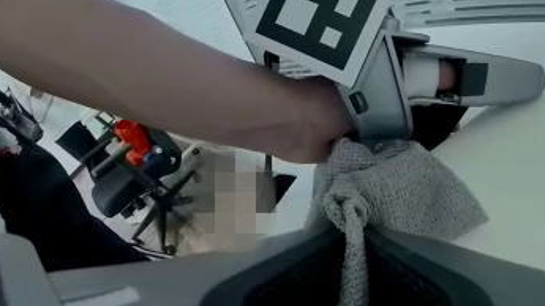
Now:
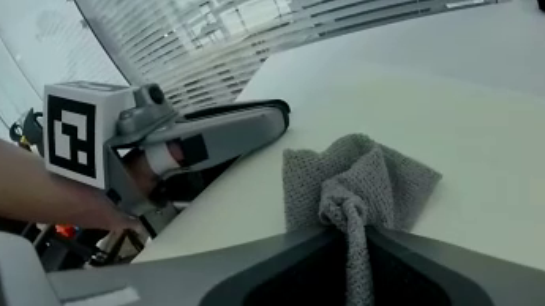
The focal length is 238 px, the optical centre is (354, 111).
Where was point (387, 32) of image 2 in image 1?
[541, 29]
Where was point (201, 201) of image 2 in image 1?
[441, 150]
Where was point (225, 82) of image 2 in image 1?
hidden
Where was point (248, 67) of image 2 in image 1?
hidden
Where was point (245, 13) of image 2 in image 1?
out of view
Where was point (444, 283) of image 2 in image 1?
on the gripper
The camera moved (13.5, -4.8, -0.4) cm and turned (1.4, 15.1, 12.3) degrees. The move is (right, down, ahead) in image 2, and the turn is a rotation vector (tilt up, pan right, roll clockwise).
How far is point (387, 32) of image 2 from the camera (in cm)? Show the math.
Match in image 1: (541, 29)
Lens distortion: too large to triangulate
Depth by eye: about 43.4 cm
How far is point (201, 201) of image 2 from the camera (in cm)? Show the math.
Match in image 1: (441, 150)
Lens distortion: too large to triangulate
Depth by eye: about 15.5 cm
